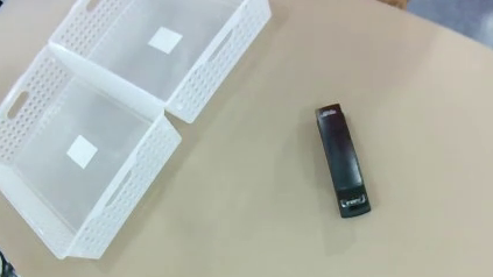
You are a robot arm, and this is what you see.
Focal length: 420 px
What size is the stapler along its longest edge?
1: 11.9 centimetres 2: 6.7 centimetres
1: 11.9 centimetres
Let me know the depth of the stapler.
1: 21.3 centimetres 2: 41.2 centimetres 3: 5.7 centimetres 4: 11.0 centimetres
2: 41.2 centimetres
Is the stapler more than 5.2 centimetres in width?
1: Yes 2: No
2: No
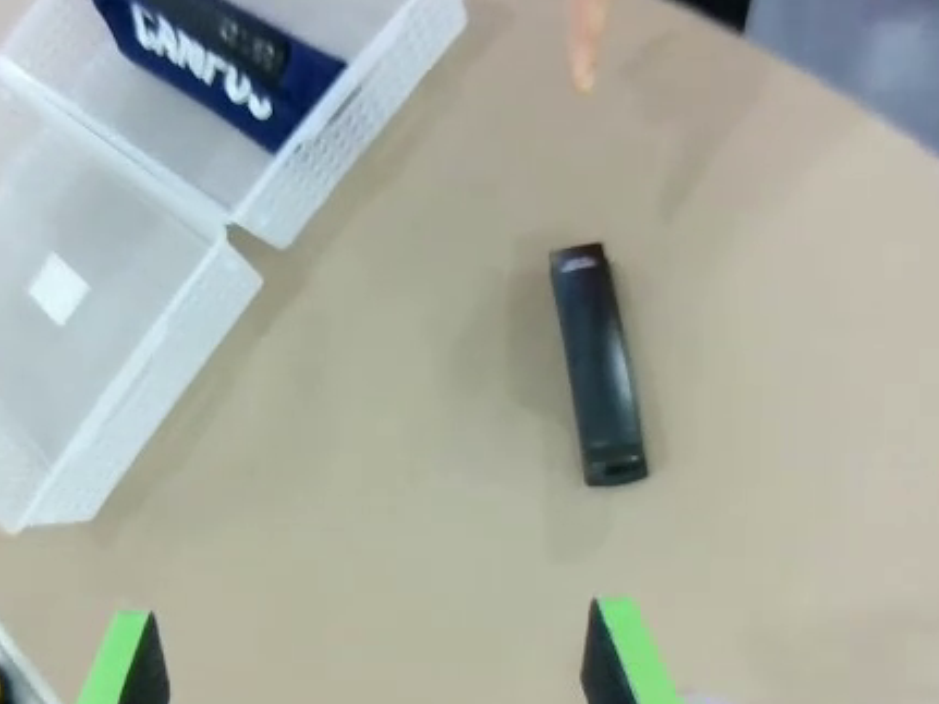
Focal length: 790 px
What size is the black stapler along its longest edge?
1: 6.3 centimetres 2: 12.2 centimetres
2: 12.2 centimetres
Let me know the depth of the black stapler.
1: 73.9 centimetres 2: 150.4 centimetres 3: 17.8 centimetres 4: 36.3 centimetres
4: 36.3 centimetres
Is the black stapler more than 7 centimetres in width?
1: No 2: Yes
1: No
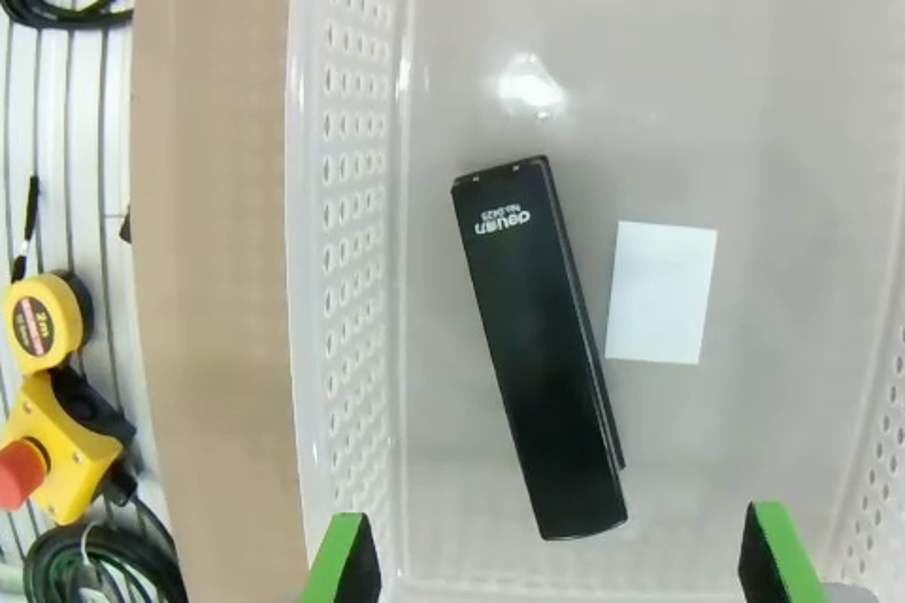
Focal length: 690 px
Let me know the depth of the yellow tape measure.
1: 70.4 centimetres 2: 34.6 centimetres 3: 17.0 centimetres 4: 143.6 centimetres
2: 34.6 centimetres
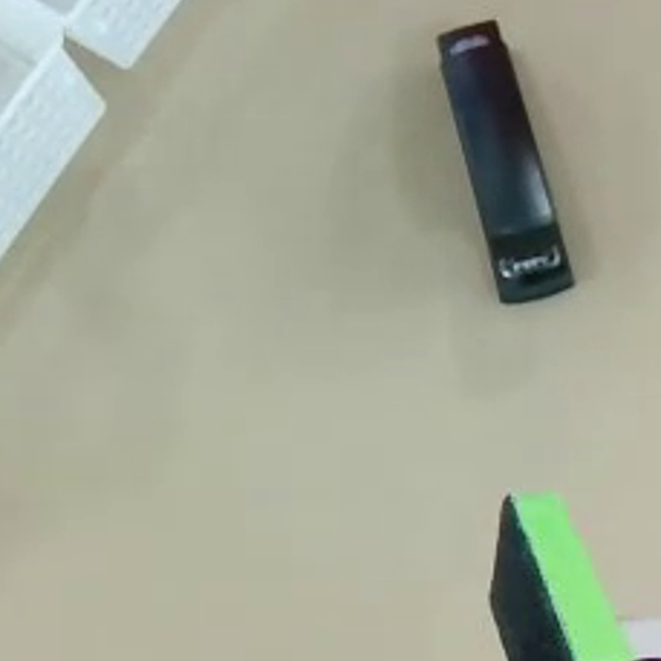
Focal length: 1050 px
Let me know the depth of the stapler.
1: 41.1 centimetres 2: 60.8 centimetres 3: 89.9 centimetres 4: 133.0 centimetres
1: 41.1 centimetres
